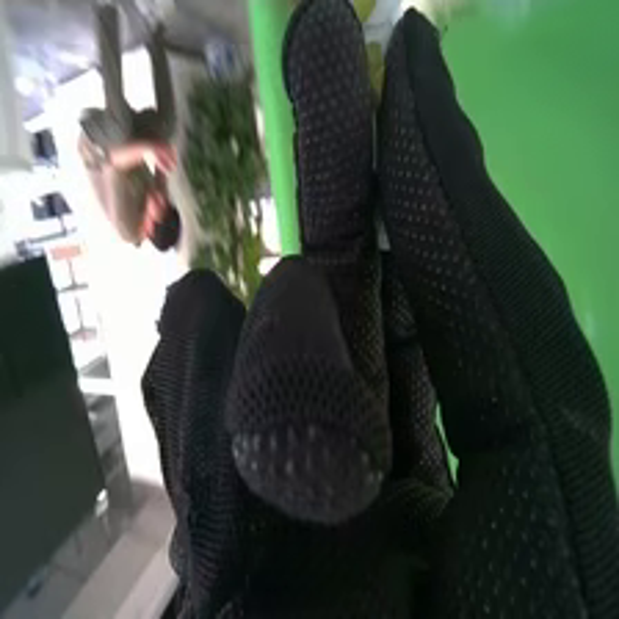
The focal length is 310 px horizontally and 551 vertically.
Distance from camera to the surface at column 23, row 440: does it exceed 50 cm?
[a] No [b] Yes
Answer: b
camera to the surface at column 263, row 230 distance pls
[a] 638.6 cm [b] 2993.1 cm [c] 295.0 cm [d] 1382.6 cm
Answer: c
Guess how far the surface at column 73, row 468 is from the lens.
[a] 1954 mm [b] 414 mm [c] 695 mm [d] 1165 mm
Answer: c
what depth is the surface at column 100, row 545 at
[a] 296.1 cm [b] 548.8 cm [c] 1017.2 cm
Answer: a
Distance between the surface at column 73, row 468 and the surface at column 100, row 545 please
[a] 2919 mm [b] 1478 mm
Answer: a
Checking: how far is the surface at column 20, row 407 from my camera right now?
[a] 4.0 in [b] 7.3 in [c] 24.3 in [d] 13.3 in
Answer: c
